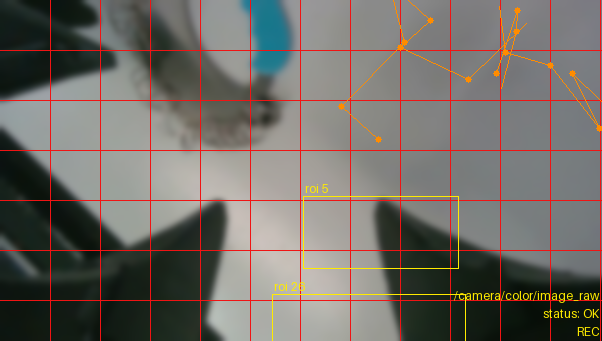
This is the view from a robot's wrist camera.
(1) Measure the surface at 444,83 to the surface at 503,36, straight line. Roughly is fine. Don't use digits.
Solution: Forty-eight millimetres
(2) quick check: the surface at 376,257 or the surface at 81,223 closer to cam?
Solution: The surface at 376,257
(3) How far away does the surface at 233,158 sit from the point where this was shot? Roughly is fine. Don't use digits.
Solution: Two hundred fifty-one millimetres
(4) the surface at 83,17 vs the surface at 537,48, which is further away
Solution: The surface at 83,17
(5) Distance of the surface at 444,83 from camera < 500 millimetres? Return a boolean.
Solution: True
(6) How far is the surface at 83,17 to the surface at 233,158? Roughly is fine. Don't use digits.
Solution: One hundred sixty-eight millimetres
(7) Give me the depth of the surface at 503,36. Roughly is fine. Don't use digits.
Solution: Two hundred four millimetres
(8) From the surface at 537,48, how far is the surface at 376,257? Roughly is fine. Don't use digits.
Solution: One hundred eighty-one millimetres
